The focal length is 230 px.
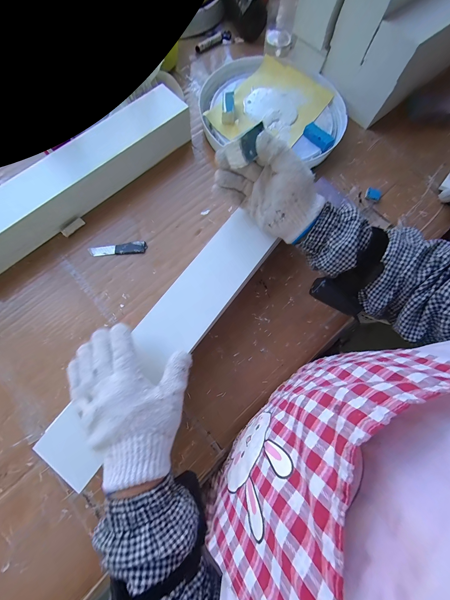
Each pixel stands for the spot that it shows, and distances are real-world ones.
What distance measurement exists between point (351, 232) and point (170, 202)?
34.2cm

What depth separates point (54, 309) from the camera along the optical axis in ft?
1.324

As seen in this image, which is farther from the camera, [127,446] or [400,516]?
[127,446]

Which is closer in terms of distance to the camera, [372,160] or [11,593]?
[11,593]

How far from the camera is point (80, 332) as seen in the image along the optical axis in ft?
1.301

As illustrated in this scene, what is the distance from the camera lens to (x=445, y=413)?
156 millimetres

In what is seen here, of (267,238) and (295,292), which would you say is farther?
(295,292)

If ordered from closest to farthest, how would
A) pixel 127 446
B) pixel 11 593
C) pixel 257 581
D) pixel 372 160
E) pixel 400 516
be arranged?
pixel 400 516 → pixel 257 581 → pixel 127 446 → pixel 11 593 → pixel 372 160

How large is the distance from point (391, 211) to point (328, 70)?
35.7 centimetres

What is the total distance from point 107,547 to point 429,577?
0.227m

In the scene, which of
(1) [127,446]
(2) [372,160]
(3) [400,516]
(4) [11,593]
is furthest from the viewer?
(2) [372,160]

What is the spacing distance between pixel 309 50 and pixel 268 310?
592 mm

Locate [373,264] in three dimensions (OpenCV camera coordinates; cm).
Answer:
(18.9, -4.5, 30.0)

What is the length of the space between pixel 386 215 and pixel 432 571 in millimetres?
536

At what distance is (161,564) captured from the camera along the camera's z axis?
0.195m

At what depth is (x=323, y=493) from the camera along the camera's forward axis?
0.143 m

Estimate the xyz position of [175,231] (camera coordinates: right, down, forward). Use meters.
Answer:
(-0.097, -0.133, 0.453)

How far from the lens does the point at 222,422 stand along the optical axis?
368 mm

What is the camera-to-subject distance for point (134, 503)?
0.672 ft

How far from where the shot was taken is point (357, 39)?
1.518 feet

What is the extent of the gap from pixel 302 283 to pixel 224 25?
0.735 metres

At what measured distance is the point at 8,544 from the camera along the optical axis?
0.313m

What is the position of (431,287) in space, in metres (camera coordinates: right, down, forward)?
(0.237, -0.014, 0.271)
